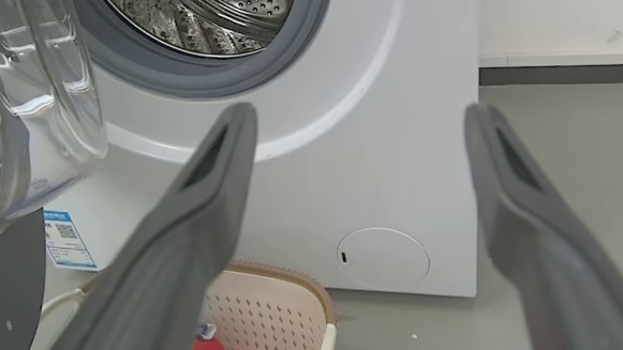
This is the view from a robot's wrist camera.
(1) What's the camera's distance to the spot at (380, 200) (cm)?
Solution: 60.7 centimetres
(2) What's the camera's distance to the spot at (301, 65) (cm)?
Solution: 54.1 centimetres
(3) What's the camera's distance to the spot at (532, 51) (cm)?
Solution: 104.9 centimetres
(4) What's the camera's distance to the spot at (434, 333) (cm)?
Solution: 68.5 centimetres
